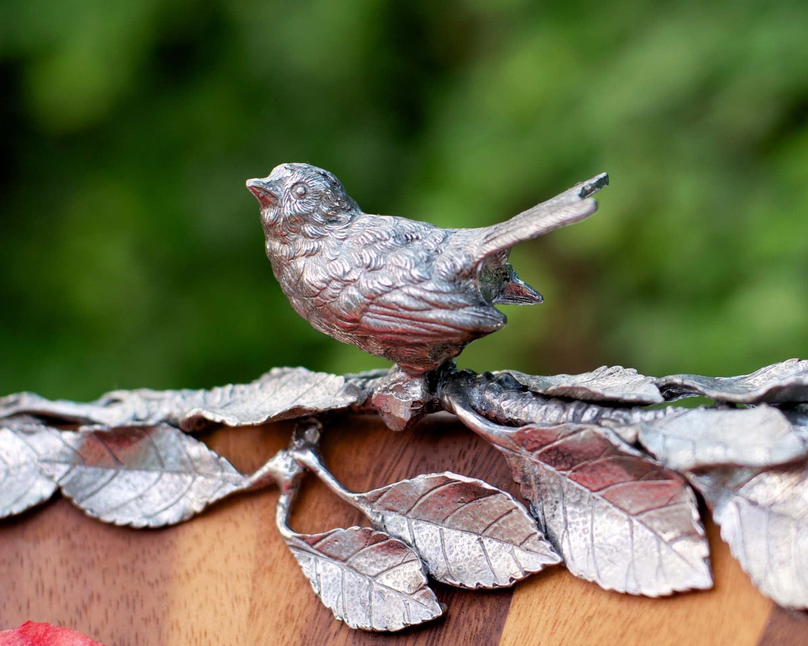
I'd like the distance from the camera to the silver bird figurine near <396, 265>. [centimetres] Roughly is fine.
Roughly 16 centimetres from the viewpoint.

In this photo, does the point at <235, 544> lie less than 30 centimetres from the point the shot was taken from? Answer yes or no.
Yes.

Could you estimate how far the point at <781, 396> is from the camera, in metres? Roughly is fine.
0.15 metres.

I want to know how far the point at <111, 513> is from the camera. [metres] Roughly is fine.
0.18 metres or so.

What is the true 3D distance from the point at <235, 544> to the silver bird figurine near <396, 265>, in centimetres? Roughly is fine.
It comes to 5 centimetres.

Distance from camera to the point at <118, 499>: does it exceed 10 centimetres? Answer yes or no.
Yes.

